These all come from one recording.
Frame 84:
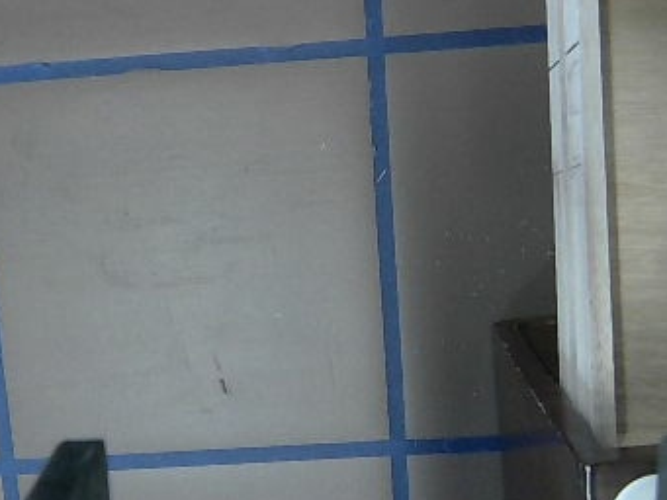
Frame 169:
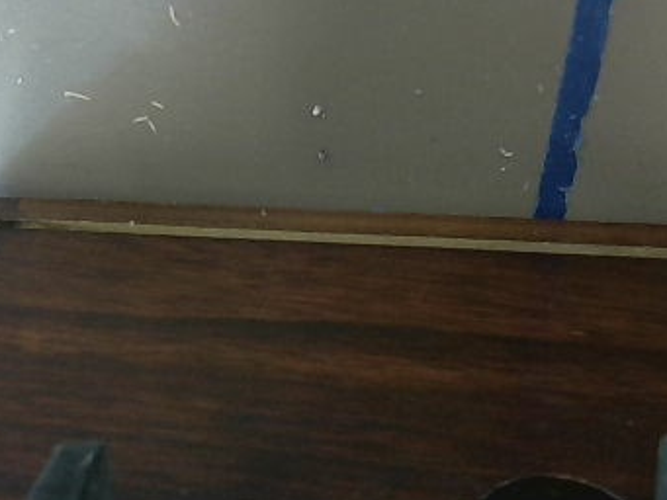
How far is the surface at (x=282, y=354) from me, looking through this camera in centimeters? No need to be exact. 24cm
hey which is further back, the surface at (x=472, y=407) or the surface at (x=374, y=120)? the surface at (x=374, y=120)
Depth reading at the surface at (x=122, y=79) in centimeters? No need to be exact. 26cm
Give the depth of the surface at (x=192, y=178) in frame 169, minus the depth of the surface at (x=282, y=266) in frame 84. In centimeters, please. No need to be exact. -25cm
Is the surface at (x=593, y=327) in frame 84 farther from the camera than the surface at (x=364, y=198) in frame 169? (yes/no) yes
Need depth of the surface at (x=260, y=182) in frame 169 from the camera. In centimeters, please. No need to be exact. 28cm
